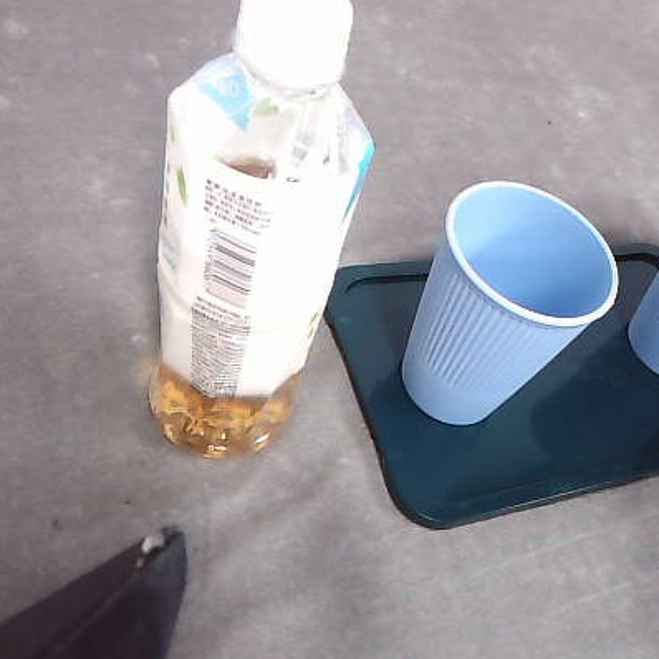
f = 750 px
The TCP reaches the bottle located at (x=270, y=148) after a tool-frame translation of 4.8 centimetres to the left, 5.3 centimetres up and 12.6 centimetres forward.
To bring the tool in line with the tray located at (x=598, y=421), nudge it right.
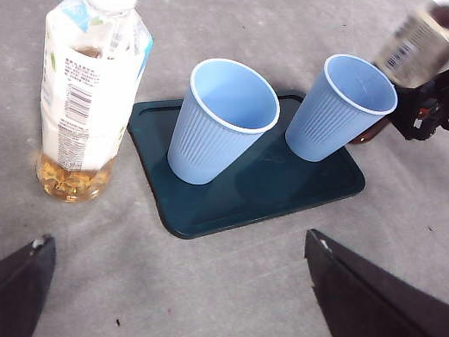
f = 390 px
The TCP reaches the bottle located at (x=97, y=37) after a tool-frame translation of 4.9 centimetres to the left, 5.3 centimetres up and 12.7 centimetres forward.
